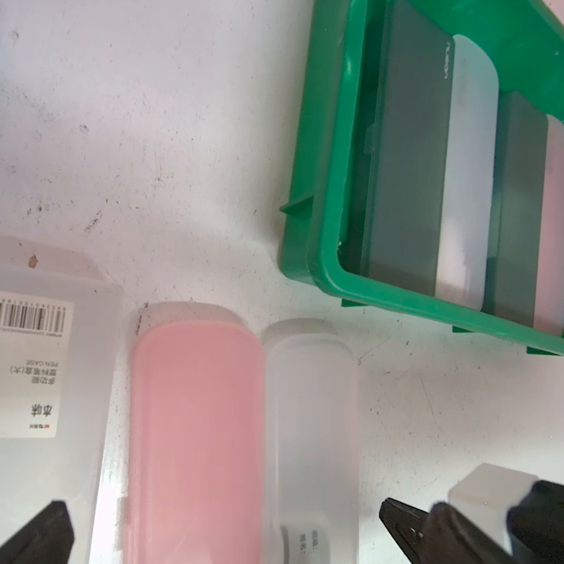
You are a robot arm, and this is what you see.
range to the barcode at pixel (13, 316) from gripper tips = 121 millimetres
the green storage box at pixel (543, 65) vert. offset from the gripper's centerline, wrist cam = 128 millimetres up
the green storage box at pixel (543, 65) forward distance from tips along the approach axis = 317 millimetres
